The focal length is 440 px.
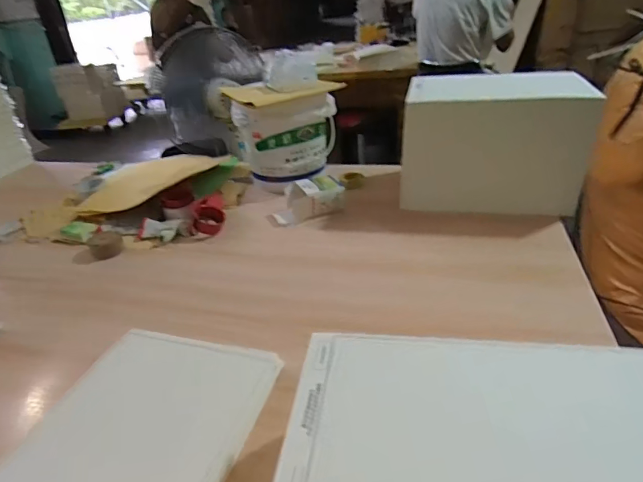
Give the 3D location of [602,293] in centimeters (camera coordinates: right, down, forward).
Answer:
(116.3, 21.6, 186.7)

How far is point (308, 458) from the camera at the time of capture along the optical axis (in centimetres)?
37.4

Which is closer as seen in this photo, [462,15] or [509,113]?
[509,113]

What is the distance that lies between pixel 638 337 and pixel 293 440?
5.744 ft

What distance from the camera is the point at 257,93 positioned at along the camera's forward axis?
1120 millimetres

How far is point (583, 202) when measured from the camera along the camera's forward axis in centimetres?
180.4

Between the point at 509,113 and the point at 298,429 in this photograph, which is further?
the point at 509,113

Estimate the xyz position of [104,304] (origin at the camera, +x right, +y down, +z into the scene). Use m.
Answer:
(-0.417, 0.122, 0.844)

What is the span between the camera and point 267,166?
3.841ft

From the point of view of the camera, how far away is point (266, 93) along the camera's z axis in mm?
1121

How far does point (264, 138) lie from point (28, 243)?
614 mm

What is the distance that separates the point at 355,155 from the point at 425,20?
0.877 m

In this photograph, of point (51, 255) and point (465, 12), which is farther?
point (465, 12)

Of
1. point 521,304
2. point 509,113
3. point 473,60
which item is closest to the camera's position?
point 521,304

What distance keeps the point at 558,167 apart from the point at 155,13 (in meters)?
2.380

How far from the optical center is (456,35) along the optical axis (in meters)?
2.126

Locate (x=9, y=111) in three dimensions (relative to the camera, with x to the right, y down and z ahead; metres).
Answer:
(-1.058, -0.438, 1.485)

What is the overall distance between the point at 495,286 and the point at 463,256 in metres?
0.069

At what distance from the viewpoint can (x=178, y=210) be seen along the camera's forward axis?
1.059 m

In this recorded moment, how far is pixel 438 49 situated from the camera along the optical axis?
2.215m

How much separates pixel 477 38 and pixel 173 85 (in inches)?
61.44

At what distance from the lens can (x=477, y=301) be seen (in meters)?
0.731

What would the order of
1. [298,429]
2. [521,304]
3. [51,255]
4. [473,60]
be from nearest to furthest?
[298,429] < [521,304] < [51,255] < [473,60]
